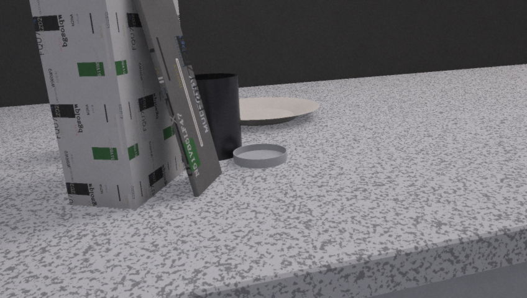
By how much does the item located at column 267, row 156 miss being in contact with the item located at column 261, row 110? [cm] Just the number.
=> 9
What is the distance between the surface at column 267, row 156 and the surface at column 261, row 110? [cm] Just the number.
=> 26
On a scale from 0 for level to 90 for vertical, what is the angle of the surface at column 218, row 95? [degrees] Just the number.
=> 90
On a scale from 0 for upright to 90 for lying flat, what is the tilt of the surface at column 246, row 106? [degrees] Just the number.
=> 69
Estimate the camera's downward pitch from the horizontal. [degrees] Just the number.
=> 17
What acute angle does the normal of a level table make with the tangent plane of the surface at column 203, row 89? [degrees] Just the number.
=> 0
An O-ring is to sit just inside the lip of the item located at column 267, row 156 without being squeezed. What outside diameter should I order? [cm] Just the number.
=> 6
